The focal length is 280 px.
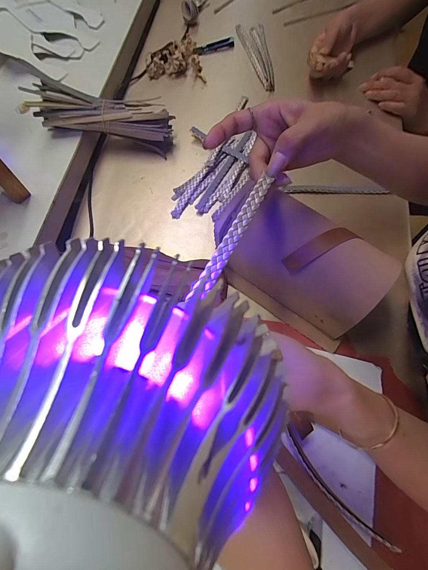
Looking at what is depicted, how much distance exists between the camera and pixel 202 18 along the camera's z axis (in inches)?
24.31

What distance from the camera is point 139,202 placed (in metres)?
0.469

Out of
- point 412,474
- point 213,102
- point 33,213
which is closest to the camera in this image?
point 412,474

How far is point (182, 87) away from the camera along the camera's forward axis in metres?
0.556

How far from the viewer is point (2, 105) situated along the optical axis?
19.77 inches

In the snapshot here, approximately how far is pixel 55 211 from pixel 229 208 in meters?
0.291

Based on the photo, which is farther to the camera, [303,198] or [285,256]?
[303,198]

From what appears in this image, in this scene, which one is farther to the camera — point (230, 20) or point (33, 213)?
point (230, 20)

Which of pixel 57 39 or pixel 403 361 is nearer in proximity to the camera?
pixel 403 361

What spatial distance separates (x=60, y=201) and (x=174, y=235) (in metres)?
0.188

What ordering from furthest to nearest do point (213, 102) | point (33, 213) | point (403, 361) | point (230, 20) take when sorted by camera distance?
point (230, 20) > point (213, 102) > point (33, 213) > point (403, 361)

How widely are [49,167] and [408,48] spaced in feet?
2.498

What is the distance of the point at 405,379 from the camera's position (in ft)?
1.209

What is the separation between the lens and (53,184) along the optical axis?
1.483 ft

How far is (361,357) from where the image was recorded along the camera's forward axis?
0.376m

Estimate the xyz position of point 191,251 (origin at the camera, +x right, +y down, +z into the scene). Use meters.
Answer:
(-0.035, -0.053, 0.439)

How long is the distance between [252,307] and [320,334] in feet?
0.322

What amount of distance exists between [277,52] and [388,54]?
0.231 meters

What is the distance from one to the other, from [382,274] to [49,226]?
470 mm

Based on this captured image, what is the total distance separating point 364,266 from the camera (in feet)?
1.001

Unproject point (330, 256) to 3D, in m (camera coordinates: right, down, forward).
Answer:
(0.128, -0.031, 0.311)

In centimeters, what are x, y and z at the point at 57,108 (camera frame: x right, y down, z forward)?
(-24.2, -27.2, 43.7)

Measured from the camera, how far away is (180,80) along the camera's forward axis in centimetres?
56.6
